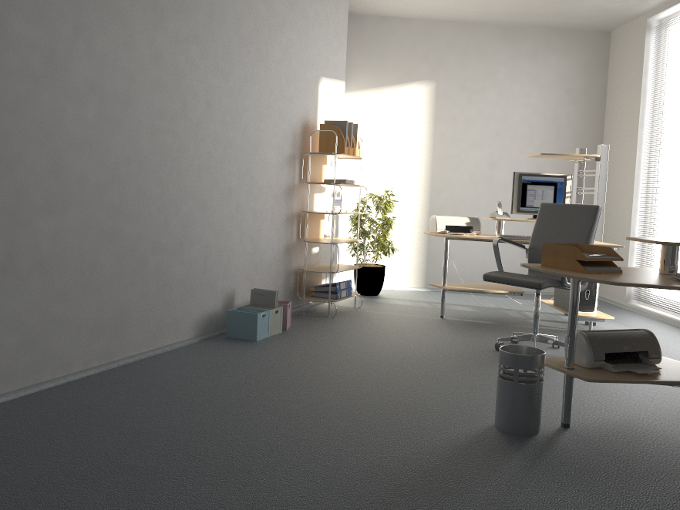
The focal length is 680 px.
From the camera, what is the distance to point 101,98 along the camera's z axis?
3701mm

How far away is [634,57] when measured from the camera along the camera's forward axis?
700 cm

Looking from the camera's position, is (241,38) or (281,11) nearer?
(241,38)

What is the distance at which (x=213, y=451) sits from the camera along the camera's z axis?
2.74m

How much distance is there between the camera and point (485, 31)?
24.5ft

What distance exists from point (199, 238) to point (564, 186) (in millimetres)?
3285

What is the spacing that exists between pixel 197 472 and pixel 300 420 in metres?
0.71

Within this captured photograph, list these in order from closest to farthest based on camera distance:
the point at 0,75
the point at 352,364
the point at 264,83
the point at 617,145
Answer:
1. the point at 0,75
2. the point at 352,364
3. the point at 264,83
4. the point at 617,145

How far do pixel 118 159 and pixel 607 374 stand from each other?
110 inches

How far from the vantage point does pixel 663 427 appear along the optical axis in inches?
128

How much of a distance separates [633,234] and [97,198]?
5394 millimetres

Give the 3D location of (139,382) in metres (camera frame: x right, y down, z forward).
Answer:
(-1.06, 0.67, 3.65)

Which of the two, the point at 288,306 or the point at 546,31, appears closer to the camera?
the point at 288,306

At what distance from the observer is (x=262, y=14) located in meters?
5.15

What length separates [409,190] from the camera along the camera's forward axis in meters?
7.58

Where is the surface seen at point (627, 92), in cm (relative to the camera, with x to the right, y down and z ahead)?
(303, -172, 711)

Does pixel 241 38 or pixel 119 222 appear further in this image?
pixel 241 38

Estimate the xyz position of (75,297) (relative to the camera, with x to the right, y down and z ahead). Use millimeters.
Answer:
(-1396, 226, 3652)

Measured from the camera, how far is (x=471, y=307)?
6605 mm

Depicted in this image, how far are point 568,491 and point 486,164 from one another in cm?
551

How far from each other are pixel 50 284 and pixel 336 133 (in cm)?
301

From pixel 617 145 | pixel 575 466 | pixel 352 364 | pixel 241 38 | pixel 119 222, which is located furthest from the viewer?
pixel 617 145

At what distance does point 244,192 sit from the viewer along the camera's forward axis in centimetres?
511
